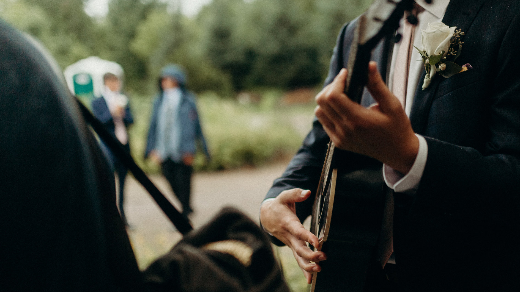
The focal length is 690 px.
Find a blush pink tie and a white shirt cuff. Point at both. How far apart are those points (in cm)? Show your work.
Blush pink tie: at (400, 94), depth ≈ 133.5 cm
White shirt cuff: at (412, 175), depth ≈ 106.3 cm
Difference in the image plane ≈ 15.8 cm
Depth difference = 133.5 - 106.3 = 27.2 cm
Total distance = √(difference in the image plane² + depth difference²) = √(15.8² + 27.2²) = 31.5 cm
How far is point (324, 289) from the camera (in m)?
1.401
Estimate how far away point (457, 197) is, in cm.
108.2
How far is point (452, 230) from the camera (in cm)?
122.4
